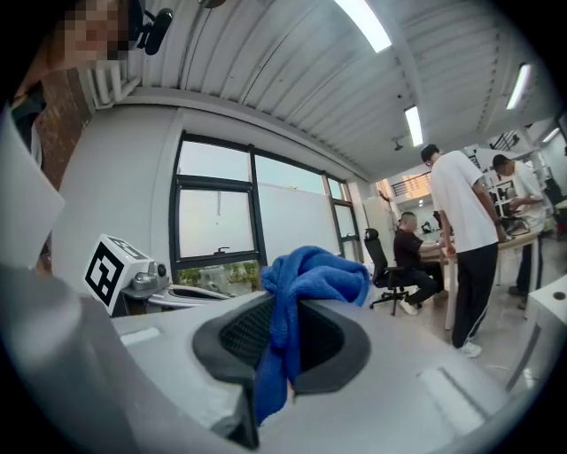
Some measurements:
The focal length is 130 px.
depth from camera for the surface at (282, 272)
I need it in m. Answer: 0.11 m
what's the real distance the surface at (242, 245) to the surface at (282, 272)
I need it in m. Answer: 1.43 m
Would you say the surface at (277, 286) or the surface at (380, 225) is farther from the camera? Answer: the surface at (380, 225)
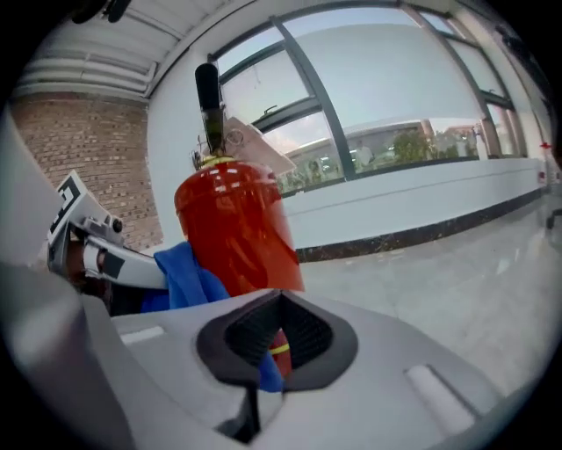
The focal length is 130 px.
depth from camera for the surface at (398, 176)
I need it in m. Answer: 0.49 m
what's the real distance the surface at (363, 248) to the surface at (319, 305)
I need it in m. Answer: 0.67 m
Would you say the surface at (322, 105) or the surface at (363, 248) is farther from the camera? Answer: the surface at (322, 105)
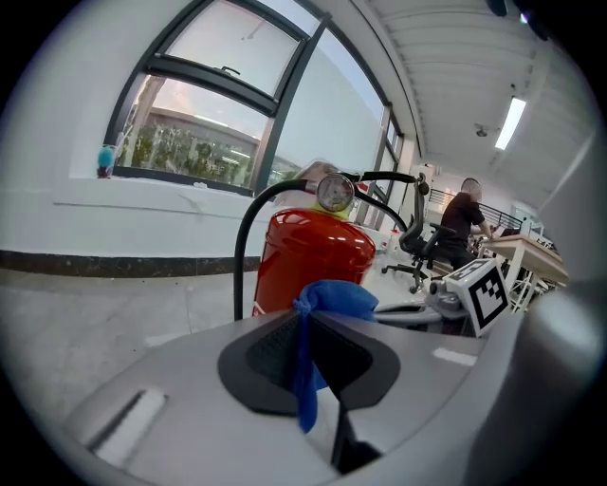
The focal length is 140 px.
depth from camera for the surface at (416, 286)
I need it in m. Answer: 1.05 m
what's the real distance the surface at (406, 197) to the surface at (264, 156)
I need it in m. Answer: 2.73 m
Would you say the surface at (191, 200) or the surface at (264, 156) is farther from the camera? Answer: the surface at (264, 156)
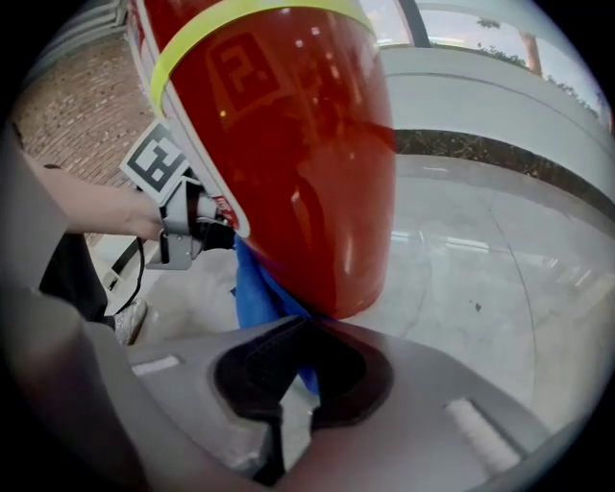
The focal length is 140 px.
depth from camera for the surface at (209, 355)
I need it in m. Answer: 0.05 m
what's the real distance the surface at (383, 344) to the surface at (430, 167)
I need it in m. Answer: 0.49 m
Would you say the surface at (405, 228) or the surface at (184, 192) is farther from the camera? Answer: the surface at (405, 228)
